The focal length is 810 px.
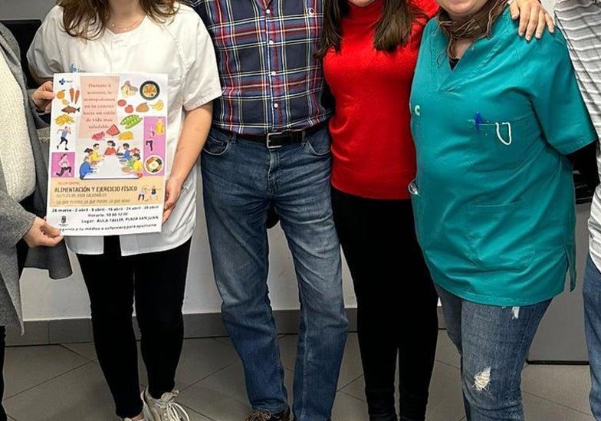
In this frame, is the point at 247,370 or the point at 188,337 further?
the point at 188,337

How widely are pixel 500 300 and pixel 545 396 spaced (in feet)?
3.76

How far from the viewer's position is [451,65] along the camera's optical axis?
1.74 m

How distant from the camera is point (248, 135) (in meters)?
2.13

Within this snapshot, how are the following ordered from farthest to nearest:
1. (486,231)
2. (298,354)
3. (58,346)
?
(58,346) > (298,354) > (486,231)

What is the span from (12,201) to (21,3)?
3.89 metres

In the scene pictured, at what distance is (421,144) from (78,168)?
32.8 inches

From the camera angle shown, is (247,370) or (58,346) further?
(58,346)

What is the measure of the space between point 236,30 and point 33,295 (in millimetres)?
1502

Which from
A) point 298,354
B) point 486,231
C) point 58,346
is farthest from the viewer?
point 58,346

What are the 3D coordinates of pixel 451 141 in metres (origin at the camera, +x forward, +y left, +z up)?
(1.73, -0.32, 0.15)

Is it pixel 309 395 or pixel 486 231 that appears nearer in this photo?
pixel 486 231

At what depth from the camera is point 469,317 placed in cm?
182

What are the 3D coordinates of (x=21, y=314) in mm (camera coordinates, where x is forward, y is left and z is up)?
(1953, 675, -251)

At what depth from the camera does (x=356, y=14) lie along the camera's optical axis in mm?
2017

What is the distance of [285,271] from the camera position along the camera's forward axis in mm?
3138

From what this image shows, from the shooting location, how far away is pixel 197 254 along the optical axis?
3068 mm

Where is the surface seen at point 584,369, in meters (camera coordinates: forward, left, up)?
(2.93, -1.01, -0.57)

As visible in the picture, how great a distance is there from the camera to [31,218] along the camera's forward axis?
1916 millimetres

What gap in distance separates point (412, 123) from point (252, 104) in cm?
47

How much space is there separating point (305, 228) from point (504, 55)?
2.59 feet

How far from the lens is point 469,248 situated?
1.77m

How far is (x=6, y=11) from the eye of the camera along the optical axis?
5387 mm
